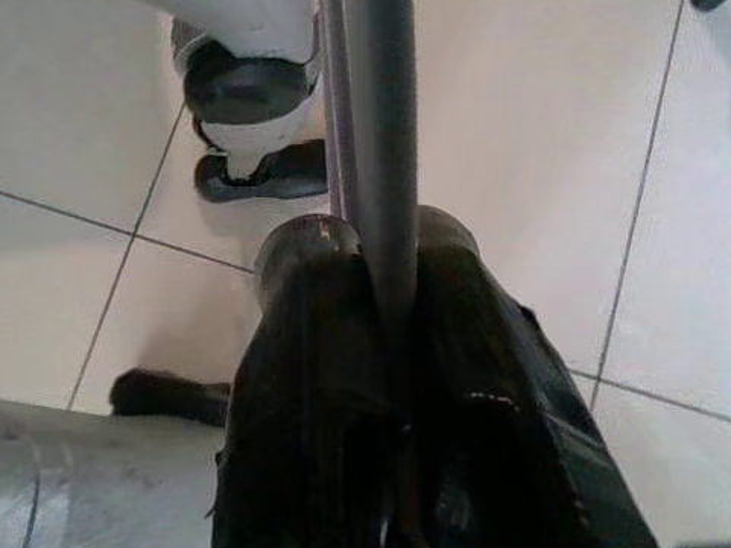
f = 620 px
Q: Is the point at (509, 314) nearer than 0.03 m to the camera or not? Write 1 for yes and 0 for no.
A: 0
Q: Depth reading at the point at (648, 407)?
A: 0.668 m
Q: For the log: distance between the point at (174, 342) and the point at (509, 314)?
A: 0.648 m
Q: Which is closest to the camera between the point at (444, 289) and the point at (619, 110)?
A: The point at (444, 289)
